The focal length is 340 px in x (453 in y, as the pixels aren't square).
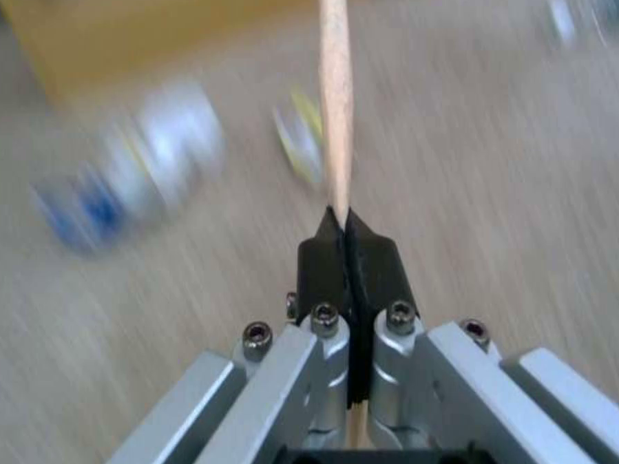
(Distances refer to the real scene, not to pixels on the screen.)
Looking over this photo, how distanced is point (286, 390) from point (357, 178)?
296mm

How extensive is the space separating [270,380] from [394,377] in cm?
3.9

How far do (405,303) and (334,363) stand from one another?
0.026 meters

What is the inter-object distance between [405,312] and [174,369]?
224mm

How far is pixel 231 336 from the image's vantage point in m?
0.272

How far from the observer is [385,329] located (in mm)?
94

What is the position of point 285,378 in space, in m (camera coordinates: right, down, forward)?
(-0.005, 0.024, 0.072)

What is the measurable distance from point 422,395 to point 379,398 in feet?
0.054

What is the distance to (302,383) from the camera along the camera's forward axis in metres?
0.076

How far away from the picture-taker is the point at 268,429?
6.2 centimetres

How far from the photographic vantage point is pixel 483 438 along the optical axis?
2.52 inches

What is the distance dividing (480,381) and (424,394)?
0.065ft

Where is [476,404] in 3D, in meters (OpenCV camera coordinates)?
(0.033, 0.026, 0.065)

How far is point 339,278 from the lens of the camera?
0.358 feet

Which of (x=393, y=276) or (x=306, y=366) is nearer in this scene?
(x=306, y=366)

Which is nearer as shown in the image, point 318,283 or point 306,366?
point 306,366

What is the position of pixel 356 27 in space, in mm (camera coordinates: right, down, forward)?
(81, -268, 578)

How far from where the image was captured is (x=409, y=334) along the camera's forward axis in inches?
3.64

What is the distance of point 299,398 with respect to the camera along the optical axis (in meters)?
0.075

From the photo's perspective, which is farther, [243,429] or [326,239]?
[326,239]

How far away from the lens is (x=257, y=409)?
65 mm
